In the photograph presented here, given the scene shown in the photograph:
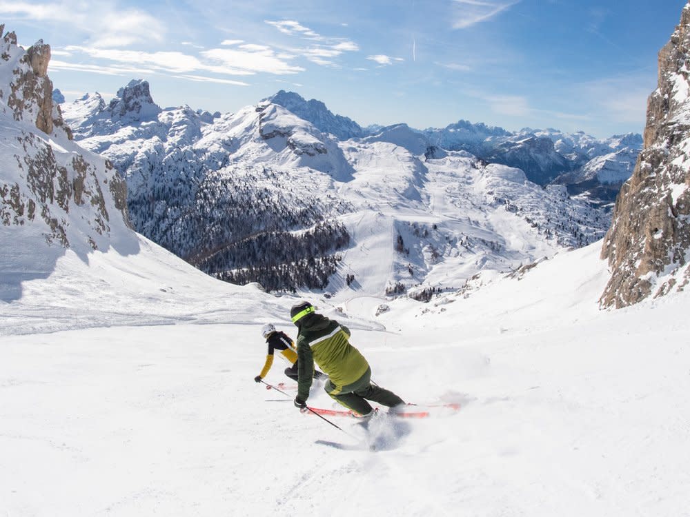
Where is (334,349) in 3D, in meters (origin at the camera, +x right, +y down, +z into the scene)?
(-0.20, 1.80, 8.45)

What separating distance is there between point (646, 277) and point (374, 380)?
31.1 meters

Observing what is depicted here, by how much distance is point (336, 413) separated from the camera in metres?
9.36

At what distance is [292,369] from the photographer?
11.8m

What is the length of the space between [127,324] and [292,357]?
517 inches

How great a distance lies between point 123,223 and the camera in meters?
54.0

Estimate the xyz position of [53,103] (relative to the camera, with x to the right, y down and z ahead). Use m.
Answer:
(-41.72, -22.27, 61.28)

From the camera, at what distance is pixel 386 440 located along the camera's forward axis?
7.87 m

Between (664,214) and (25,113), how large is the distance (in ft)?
226

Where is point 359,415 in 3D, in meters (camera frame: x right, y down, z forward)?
(0.31, 3.25, 8.87)

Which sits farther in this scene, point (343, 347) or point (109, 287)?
point (109, 287)

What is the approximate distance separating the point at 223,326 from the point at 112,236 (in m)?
31.4

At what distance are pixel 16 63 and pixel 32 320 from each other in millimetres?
54654

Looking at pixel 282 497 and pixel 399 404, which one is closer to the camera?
pixel 282 497

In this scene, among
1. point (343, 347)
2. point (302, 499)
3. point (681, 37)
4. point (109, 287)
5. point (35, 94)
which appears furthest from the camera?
point (35, 94)

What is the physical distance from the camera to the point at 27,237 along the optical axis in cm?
3036

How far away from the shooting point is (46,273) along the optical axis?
27375mm

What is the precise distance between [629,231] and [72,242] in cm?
5185

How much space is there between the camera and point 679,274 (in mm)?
30766

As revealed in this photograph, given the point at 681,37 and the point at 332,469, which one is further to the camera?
the point at 681,37

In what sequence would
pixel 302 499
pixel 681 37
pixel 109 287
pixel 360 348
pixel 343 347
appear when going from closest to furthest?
1. pixel 302 499
2. pixel 343 347
3. pixel 360 348
4. pixel 109 287
5. pixel 681 37

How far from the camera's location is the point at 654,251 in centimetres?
3350

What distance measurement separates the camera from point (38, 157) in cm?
4206
